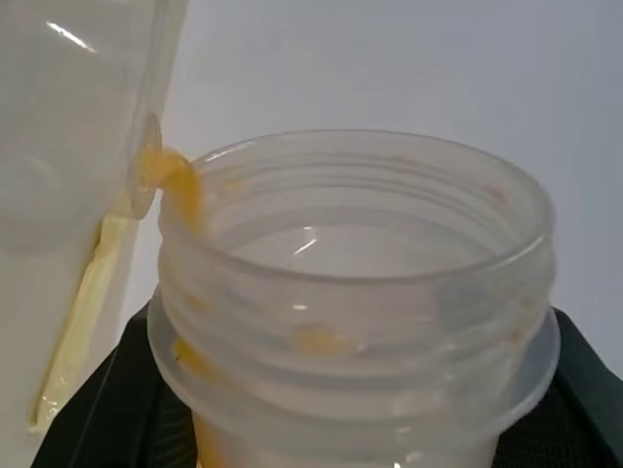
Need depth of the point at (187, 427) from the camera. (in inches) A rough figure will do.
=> Estimated at 3 in.
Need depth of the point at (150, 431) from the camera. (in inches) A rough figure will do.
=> Estimated at 2 in.
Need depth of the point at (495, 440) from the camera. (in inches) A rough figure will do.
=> Estimated at 3 in.
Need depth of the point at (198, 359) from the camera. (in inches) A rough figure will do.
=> Estimated at 3 in.
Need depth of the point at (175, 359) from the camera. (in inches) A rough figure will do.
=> Estimated at 3 in.
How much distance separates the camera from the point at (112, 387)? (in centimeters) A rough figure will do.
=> The camera is 6 cm from the point at (112, 387).
